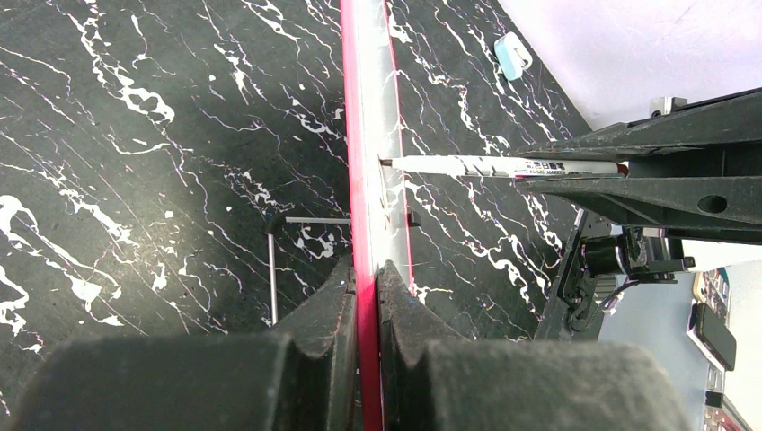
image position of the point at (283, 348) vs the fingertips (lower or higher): lower
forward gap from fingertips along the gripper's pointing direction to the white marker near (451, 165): 6 cm
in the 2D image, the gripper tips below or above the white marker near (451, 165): below
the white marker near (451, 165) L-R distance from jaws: 4 cm to the right
